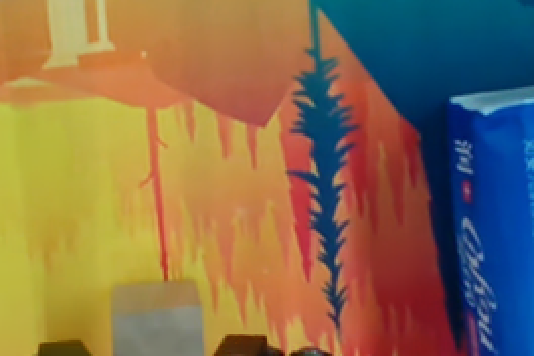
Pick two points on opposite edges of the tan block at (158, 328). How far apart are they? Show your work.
True span ≈ 2.8 cm
Edges: (113, 330), (202, 328)
Span in the image = √((202 - 113)² + (330 - 328)²) = 89 px
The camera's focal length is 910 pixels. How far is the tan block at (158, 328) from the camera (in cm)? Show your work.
Distance = focal length × true span / span in the image = 910 × 2.8 / 89 = 28.6 cm
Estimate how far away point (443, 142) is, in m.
0.312
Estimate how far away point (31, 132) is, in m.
0.303
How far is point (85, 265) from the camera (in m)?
0.309
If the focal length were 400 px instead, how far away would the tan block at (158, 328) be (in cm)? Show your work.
Distance = focal length × true span / span in the image = 400 × 2.8 / 89 = 12.6 cm
